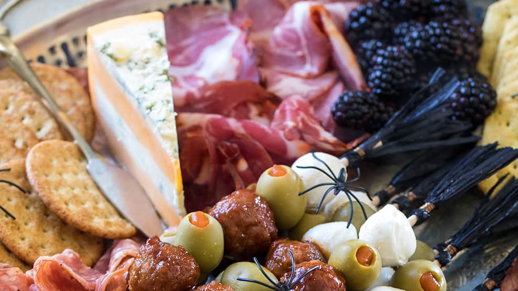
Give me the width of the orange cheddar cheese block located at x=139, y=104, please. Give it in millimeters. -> 45 millimeters
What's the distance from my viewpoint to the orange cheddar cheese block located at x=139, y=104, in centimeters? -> 75.1 centimeters
